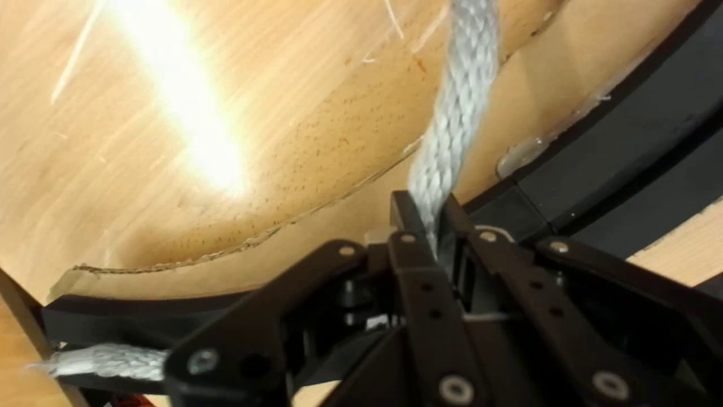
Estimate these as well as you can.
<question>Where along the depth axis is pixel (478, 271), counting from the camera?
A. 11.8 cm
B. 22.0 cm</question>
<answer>A.</answer>
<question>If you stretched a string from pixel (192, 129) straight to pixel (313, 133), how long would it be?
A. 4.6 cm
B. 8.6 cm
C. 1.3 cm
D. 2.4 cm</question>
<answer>B.</answer>
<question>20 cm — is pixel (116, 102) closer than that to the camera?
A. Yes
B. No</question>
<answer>B.</answer>
